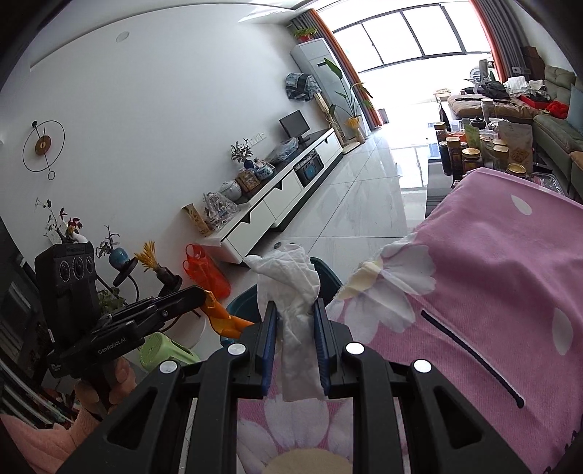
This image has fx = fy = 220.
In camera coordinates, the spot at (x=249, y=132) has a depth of 203 cm.
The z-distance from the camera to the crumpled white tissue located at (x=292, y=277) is 12 cm.
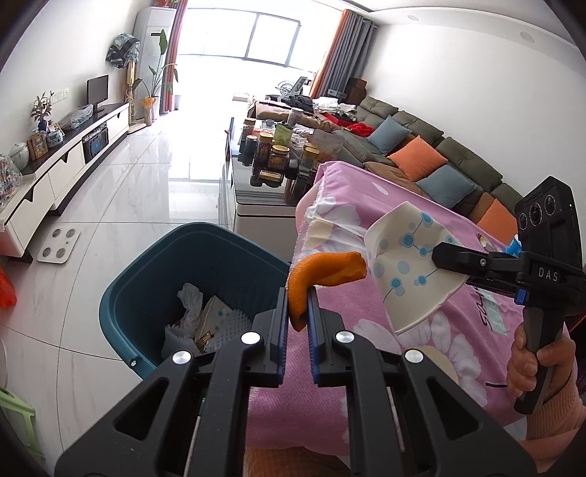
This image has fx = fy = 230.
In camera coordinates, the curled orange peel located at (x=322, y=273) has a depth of 13 cm.
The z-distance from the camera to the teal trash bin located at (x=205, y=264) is 30 cm.
